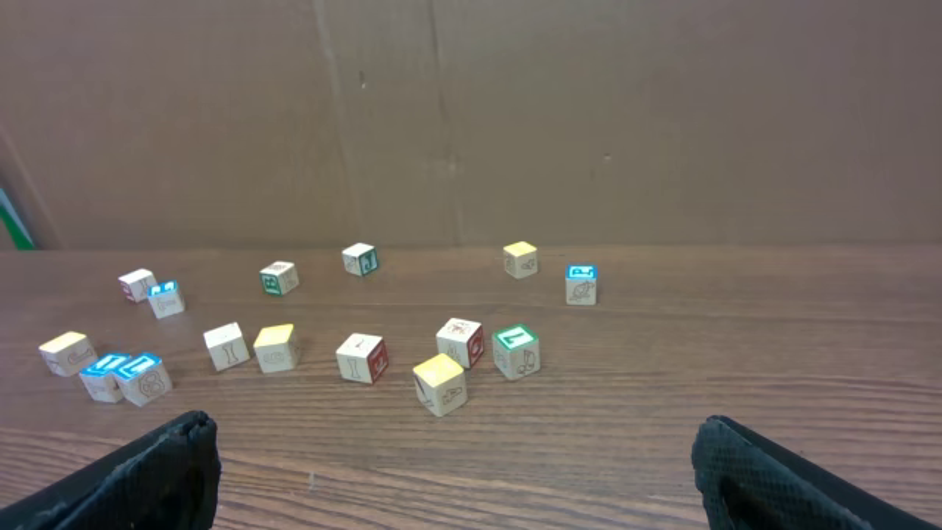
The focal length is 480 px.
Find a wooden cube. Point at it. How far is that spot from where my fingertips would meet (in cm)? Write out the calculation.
Where the fingertips would meet: at (465, 438), depth ≈ 9.5 cm
Wooden cube: at (439, 373), depth ≈ 36.3 cm
Forward = object depth - fingertip depth = 36.3 - 9.5 = 26.8 cm
Right of the fingertips ≈ -2.1 cm
Down from the fingertips ≈ 4.9 cm
Straight-line distance = sqrt(forward^2 + right^2 + down^2) = sqrt(26.8^2 + (-2.1)^2 + 4.9^2) = 27.3 cm
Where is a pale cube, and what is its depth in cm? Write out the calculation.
Position in the image: (361, 352)
Edges: (336, 354), (388, 362)
Apparent size = sqrt((388 - 336)^2 + (362 - 354)^2) = 53 px
Actual size ≈ 4.5 cm
Distance = focal length * actual size / apparent size = 480 * 4.5 / 53 = 40.8 cm
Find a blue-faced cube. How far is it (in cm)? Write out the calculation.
Position in the image: (580, 273)
Edges: (581, 265), (581, 304)
Apparent size = 304 - 265 = 39 px
Actual size ≈ 3.9 cm
Distance = focal length * actual size / apparent size = 480 * 3.9 / 39 = 48.0 cm
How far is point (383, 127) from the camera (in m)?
0.61
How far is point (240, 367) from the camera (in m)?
0.45
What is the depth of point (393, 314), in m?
0.51
